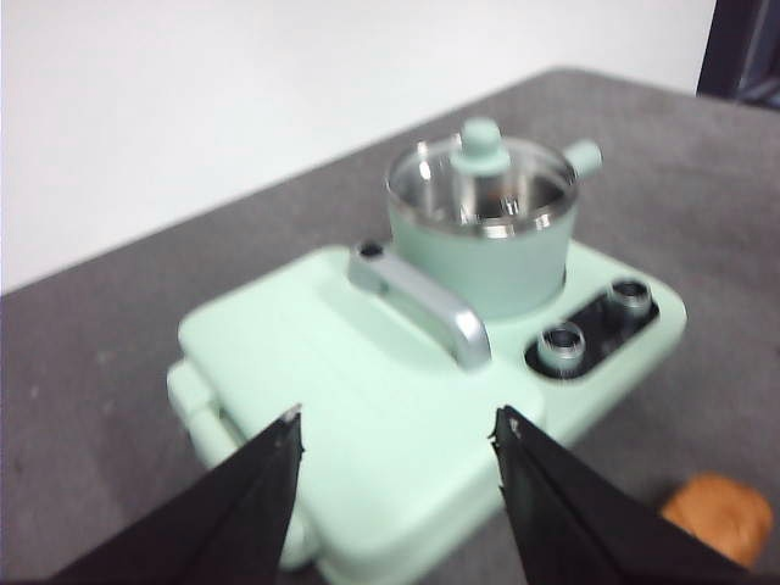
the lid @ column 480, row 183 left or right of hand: right
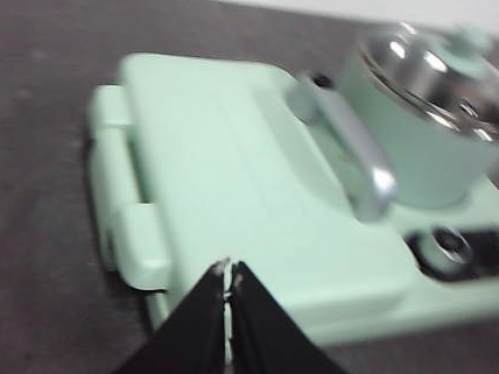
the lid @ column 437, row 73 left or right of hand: right
